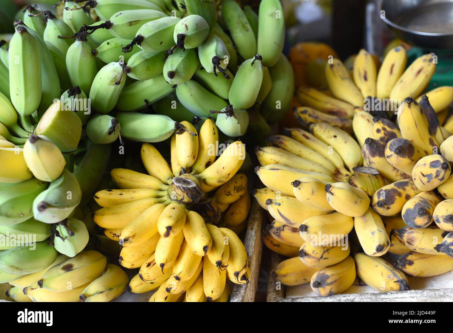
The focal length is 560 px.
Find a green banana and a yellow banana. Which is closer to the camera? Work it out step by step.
Green banana: pixel (279, 91), depth ~ 83.8 cm
Yellow banana: pixel (285, 177), depth ~ 70.6 cm
Comparison: 70.6 < 83.8
Closer: yellow banana
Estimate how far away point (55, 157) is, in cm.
61.3
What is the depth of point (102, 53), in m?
0.737
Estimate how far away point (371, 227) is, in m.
0.670
